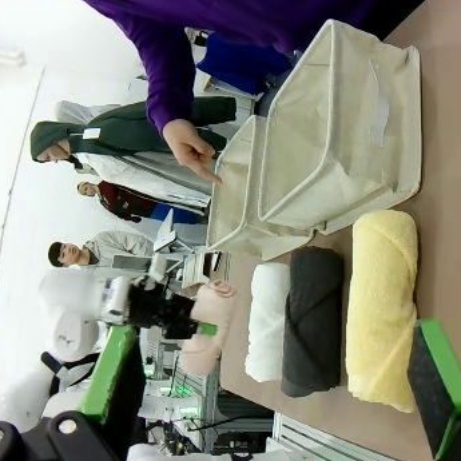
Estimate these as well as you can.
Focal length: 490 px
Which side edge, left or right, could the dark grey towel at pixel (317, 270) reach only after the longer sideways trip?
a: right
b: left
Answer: b
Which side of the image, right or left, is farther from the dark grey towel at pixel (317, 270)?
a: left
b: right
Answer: a
